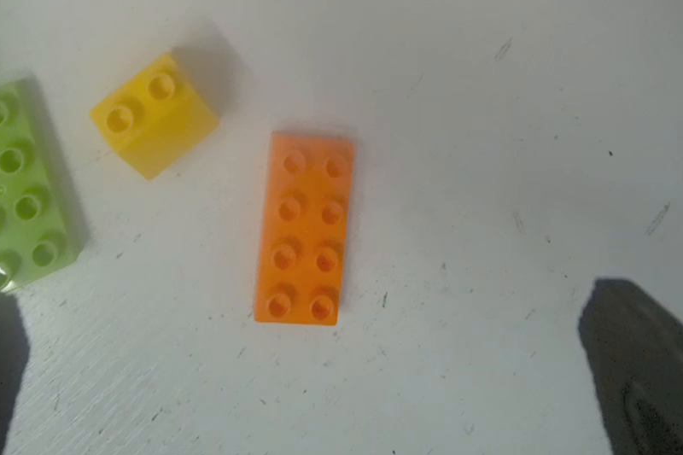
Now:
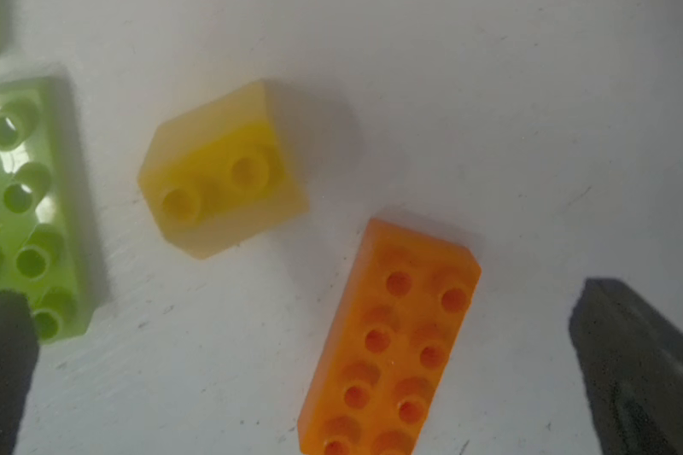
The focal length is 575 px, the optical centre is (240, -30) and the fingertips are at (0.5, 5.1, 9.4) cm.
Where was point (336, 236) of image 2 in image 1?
[250, 151]
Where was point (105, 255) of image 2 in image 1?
[81, 204]
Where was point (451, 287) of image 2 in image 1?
[330, 158]
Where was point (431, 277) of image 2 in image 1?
[318, 157]
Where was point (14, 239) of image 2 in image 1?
[12, 196]
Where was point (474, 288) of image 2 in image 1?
[351, 159]
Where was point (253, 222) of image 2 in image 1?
[176, 137]
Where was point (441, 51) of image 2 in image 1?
[291, 1]
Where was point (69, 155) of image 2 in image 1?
[43, 133]
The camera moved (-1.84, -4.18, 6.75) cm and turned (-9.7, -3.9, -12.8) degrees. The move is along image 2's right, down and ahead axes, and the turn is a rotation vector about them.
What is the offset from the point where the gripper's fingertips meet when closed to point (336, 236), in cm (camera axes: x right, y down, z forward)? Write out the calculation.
In image 1: (250, 151)
Lens distortion: small
With the camera's turn undone = (250, 151) rotated by (9.7, 3.9, 12.8) degrees = (260, 51)
Disparity in y = 51 - 236 = -185 px
Pixels from centre = 51 - (-30) = 81 px
Depth = (focal length * move down - pixels from centre * move ahead) / disparity = (575 * (-4.18) - 81 * 6.75) / (-185) = (-2403.5 - 546.75) / (-185) = -2950.25 / (-185) = 15.9 cm
Right of the camera ~ 2.7 cm
Down from the camera ~ 6.9 cm
Offset = (right, down, depth) - fingertips = (2.7, 6.9, 15.9) - (0.5, 5.1, 9.4) = (2.2, 1.8, 6.5) cm
Would the fingertips close on that exact spot? no
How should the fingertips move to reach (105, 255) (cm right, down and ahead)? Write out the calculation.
In image 1: (81, 204)
Lens distortion: small
With the camera's turn undone = (81, 204) rotated by (9.7, 3.9, 12.8) degrees = (94, 61)
Disparity in y = 61 - 255 = -194 px
Pixels from centre = 61 - (-30) = 91 px
Depth = (focal length * move down - pixels from centre * move ahead) / disparity = (575 * (-4.18) - 91 * 6.75) / (-194) = (-2403.5 - 614.25) / (-194) = -3017.75 / (-194) = 15.6 cm
Right of the camera ~ -3.7 cm
Down from the camera ~ 7.2 cm
Offset = (right, down, depth) - fingertips = (-3.7, 7.2, 15.6) - (0.5, 5.1, 9.4) = (-4.2, 2.1, 6.2) cm
Would the fingertips close on that exact spot? no
